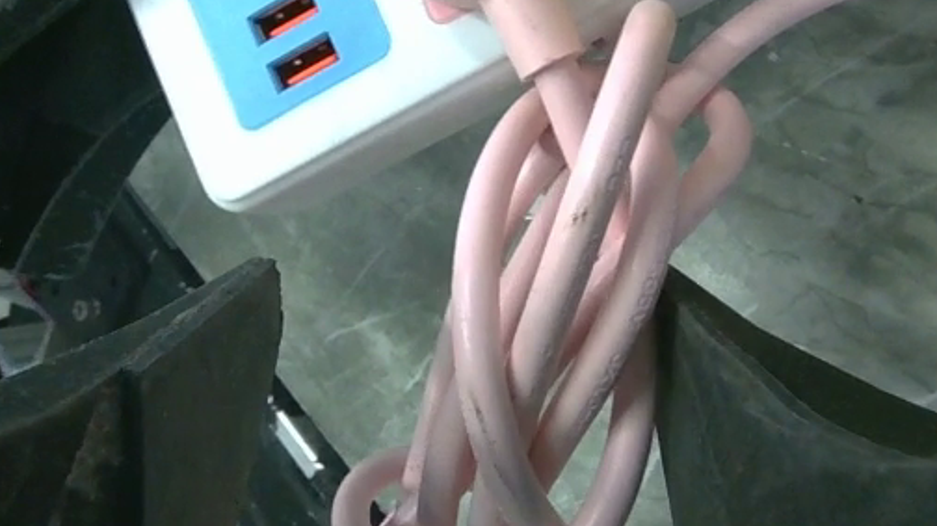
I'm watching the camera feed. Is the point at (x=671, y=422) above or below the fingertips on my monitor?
Below.
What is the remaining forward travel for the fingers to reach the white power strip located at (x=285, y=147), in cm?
1.7 cm.
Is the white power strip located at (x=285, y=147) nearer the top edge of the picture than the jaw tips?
Yes.
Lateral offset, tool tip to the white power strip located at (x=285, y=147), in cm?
Left 3.1 cm.
